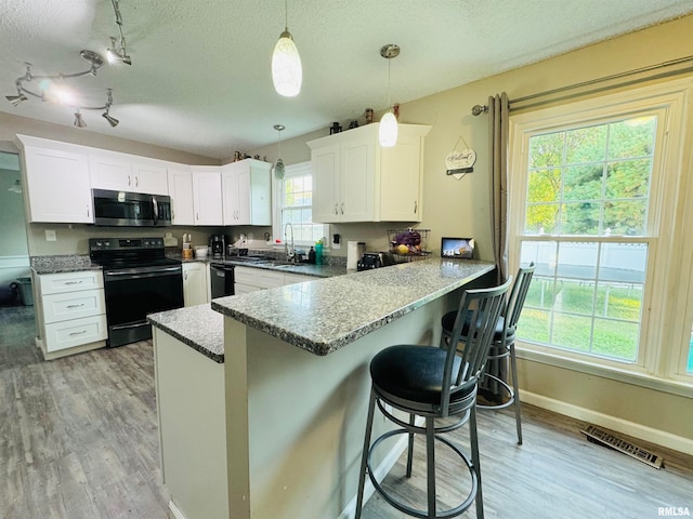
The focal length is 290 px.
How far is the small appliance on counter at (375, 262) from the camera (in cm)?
274.4
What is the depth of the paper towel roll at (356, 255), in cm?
293.8
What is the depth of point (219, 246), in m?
4.570
